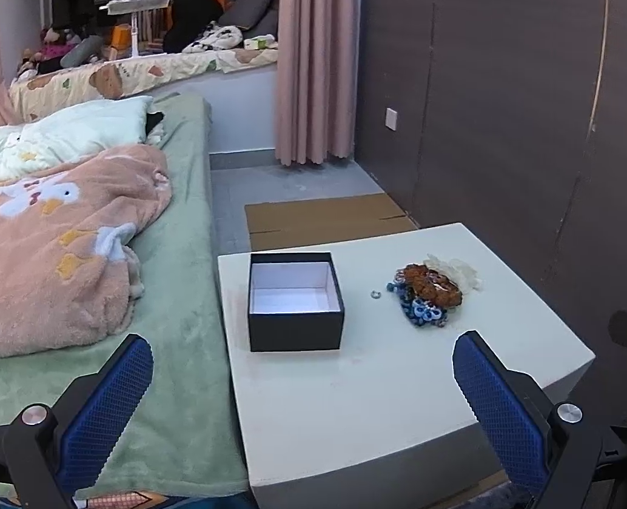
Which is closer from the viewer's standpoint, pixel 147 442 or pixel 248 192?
pixel 147 442

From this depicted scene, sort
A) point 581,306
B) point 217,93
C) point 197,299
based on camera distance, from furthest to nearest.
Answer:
point 217,93
point 581,306
point 197,299

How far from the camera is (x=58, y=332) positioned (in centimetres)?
36.9

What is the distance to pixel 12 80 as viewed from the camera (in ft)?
4.886

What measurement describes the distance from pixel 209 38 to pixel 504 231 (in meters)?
1.782

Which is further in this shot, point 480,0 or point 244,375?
point 480,0

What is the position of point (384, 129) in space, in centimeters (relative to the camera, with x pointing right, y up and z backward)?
(34.7, 59.9, -170.6)

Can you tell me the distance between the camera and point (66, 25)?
5.173 ft

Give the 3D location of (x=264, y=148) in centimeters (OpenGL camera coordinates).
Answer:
(-27.3, 59.7, -202.8)

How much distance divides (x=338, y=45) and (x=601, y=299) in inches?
64.30

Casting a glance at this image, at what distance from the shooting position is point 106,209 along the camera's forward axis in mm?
561

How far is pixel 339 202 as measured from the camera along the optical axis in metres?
1.716

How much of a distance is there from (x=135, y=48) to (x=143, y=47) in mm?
94

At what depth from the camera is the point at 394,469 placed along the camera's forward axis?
0.341 metres

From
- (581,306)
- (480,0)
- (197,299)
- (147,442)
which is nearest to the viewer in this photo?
(147,442)

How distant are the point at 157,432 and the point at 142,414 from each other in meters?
0.029

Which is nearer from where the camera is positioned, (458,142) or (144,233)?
(144,233)

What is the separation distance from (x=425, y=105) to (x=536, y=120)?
0.586 m

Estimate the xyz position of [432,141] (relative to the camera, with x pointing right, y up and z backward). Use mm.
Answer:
(458, 428, -1337)

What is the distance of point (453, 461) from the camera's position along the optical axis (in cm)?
39.4

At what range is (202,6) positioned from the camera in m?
1.863

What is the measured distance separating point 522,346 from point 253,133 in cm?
183.1

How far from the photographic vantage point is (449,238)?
63.4 centimetres
